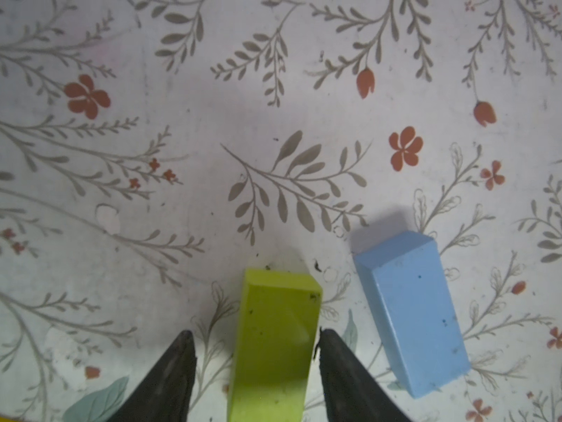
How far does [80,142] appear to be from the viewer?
8.2cm

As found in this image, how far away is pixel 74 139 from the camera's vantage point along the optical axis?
8.2 cm

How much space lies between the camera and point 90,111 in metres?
0.082

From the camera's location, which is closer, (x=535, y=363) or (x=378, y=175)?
(x=378, y=175)

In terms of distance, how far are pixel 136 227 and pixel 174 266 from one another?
21 mm

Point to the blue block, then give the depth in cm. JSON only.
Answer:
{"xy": [413, 310], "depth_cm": 10.1}

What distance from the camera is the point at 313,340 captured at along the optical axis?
9.3 cm

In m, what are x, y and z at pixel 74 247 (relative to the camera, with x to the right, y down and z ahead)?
(-0.081, 0.013, 0.086)

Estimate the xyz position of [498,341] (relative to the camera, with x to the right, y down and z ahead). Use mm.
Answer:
(109, 62, 131)

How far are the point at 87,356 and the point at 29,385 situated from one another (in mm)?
26

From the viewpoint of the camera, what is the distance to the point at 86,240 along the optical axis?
8.7cm

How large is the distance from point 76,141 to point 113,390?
98mm

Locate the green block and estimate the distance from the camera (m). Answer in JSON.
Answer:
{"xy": [276, 347], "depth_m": 0.091}

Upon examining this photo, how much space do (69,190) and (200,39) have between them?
0.073m

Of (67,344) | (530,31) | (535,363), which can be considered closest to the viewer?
(67,344)

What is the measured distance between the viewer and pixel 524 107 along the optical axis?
0.116m

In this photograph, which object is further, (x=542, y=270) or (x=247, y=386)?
(x=542, y=270)

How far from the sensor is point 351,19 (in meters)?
0.096

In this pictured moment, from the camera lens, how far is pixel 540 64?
4.50 inches
